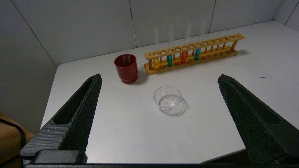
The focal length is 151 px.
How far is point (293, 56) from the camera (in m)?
0.601
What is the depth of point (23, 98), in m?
0.846
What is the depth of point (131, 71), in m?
0.545
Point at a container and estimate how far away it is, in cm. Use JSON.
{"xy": [169, 100], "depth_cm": 50.9}
